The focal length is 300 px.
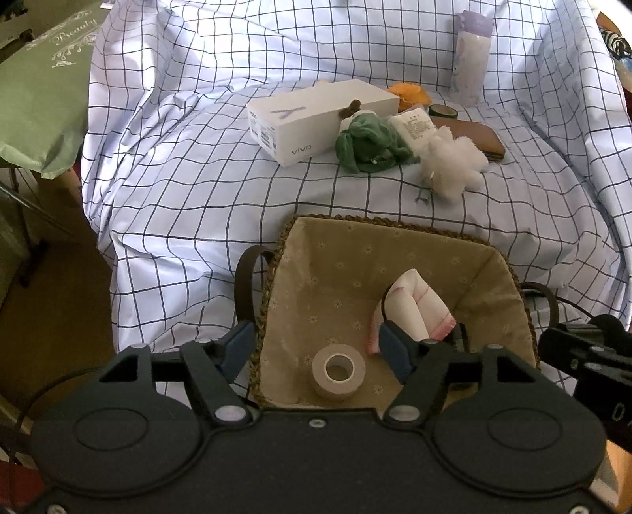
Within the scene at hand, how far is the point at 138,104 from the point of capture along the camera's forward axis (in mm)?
346

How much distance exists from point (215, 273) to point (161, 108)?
29.7 centimetres

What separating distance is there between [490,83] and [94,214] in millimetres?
759

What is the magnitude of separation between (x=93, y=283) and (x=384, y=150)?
1.21 metres

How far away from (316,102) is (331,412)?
0.34 metres

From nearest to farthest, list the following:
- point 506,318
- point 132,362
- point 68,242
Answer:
point 132,362, point 506,318, point 68,242

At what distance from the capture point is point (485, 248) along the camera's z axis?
0.27 m

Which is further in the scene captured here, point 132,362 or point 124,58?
point 124,58

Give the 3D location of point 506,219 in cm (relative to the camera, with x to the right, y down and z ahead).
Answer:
(20.2, -3.9, 26.6)

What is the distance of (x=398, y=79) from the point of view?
1.603 ft

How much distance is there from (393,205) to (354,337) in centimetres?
13.6

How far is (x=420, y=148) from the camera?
11.63 inches

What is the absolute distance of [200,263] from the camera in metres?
0.29

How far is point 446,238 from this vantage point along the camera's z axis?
0.27 meters

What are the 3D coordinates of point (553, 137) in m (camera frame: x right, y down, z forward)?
(0.376, -0.190, 0.329)

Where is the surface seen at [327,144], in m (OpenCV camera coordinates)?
(0.010, -0.130, 0.327)

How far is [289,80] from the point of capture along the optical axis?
0.50 metres

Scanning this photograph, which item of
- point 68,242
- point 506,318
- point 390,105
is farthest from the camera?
point 68,242

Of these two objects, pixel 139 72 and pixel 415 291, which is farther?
pixel 139 72

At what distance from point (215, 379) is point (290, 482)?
1.58 inches

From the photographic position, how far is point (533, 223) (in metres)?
0.26

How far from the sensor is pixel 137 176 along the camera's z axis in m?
0.34
